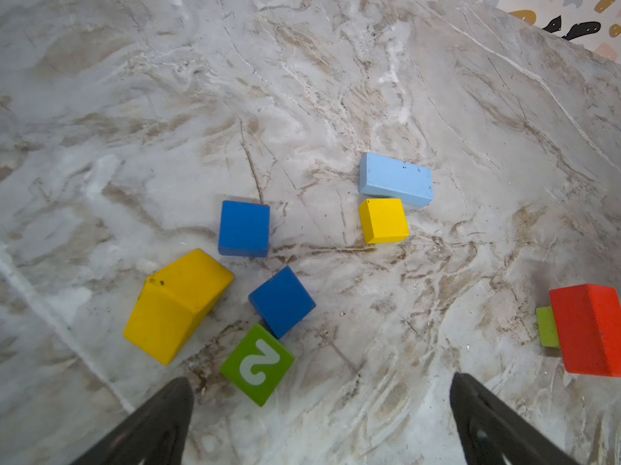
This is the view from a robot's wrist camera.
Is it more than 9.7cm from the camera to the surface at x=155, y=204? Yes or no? Yes
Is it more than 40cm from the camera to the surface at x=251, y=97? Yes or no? No
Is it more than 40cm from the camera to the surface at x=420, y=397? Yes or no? No
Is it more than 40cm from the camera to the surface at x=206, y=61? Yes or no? No
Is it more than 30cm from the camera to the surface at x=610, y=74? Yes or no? Yes
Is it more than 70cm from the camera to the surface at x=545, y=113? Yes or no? No
